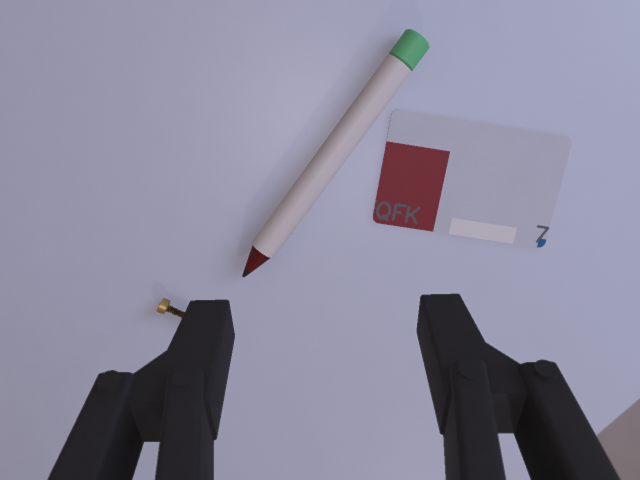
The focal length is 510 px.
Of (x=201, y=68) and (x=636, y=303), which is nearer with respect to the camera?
(x=201, y=68)

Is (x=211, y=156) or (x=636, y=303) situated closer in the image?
(x=211, y=156)

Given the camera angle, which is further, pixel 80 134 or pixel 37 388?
pixel 37 388

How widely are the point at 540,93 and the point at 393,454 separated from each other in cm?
19.8

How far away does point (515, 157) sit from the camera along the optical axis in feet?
0.788

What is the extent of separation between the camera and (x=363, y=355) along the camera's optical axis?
0.864 ft

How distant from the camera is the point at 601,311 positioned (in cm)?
26.0

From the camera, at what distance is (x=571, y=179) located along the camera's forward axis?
244 mm

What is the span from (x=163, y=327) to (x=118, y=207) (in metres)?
0.064

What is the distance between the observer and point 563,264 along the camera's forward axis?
0.832 feet

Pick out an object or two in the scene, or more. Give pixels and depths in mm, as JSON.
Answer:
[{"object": "card", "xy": [470, 178], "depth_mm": 242}, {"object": "bolt", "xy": [169, 308], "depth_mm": 251}, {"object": "marker", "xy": [337, 147], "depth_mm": 226}]

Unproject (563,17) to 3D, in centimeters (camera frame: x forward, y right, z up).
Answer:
(22.7, 10.8, 9.9)

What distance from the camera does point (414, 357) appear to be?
26.4 cm

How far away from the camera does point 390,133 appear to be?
0.777 ft

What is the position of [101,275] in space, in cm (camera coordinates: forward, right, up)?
(25.1, -10.7, -1.7)

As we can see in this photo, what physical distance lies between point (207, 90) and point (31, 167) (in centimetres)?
9.1

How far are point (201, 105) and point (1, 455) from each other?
0.706 feet

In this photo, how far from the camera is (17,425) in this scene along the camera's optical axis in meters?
0.270
